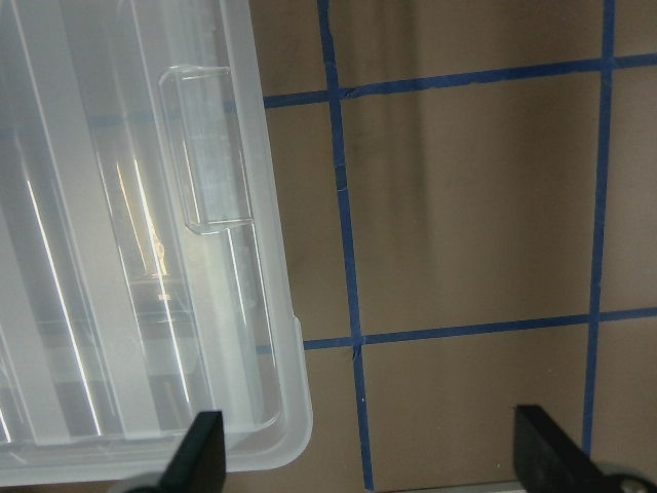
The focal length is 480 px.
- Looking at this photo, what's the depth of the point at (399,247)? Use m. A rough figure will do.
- Maybe 0.46m.
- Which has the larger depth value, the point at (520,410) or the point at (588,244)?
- The point at (588,244), I'd say.
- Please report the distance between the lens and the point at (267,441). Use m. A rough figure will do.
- Depth: 0.32m.
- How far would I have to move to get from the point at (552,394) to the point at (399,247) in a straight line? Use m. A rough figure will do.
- Looks like 0.23m.
